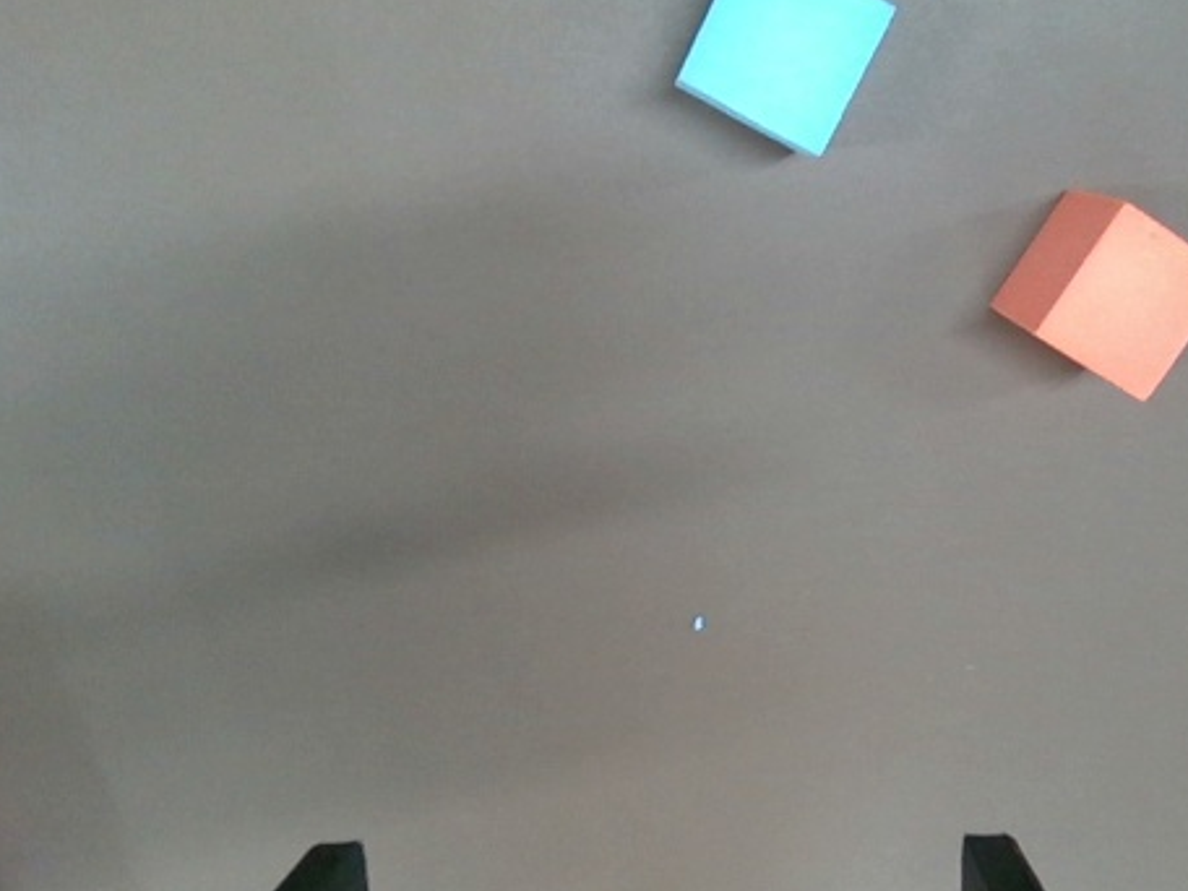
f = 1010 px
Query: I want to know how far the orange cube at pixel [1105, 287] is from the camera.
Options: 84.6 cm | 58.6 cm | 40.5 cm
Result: 40.5 cm
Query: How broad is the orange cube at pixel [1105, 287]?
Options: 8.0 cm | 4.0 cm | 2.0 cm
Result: 8.0 cm
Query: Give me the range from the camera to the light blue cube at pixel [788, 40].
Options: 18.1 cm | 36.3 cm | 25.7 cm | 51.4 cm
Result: 36.3 cm
